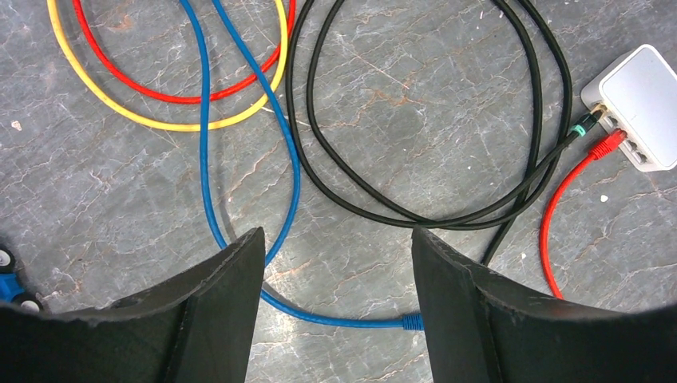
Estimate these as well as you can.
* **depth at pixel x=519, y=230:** 322 millimeters
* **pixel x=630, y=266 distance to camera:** 328 millimeters
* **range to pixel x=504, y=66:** 327 millimeters
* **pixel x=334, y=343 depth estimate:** 306 millimeters
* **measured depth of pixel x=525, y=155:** 325 millimeters
